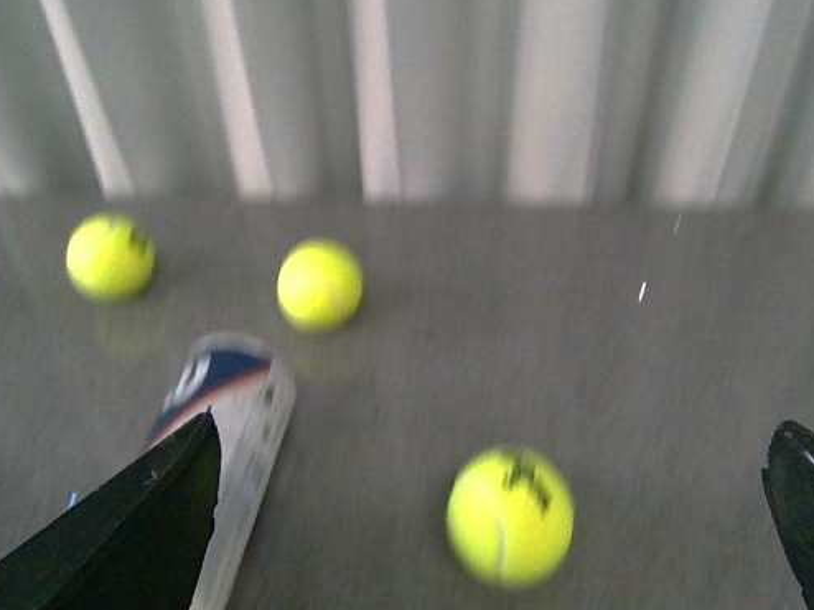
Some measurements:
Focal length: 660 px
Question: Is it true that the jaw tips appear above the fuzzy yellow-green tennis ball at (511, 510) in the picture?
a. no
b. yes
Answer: b

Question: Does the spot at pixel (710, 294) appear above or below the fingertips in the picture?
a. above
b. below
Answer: a

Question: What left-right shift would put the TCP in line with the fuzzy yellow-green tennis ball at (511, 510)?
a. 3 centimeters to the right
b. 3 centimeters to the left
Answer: a

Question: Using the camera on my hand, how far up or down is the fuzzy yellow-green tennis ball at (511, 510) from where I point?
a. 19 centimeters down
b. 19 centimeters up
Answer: a

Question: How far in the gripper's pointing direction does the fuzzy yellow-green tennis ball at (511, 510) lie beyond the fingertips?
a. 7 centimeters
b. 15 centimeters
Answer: b

